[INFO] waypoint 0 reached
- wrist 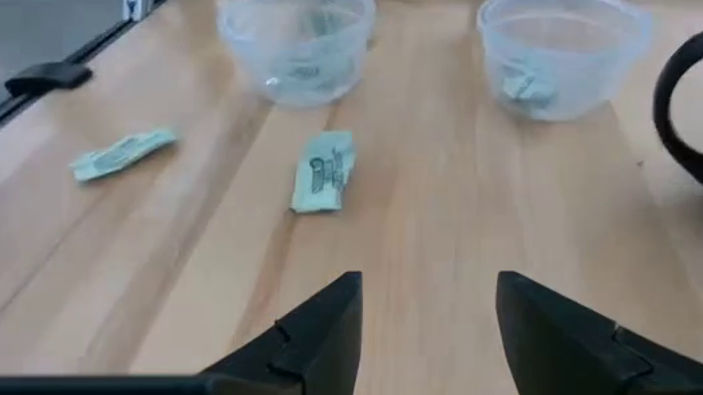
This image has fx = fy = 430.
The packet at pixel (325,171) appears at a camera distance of 24.7 centimeters.
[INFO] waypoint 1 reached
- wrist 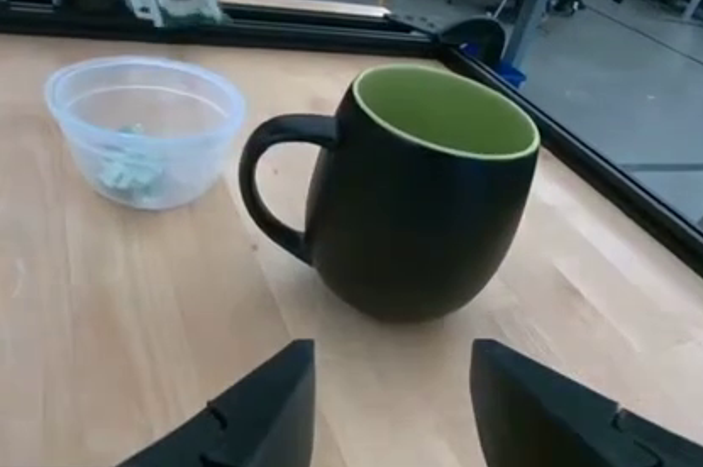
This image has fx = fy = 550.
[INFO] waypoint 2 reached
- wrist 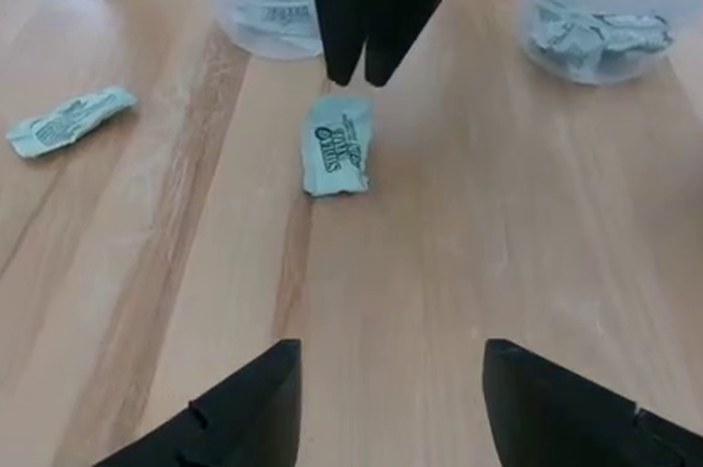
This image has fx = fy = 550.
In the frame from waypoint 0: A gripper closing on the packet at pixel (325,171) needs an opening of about 3.3 centimeters.
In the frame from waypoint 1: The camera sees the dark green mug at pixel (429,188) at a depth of 21.4 centimeters.
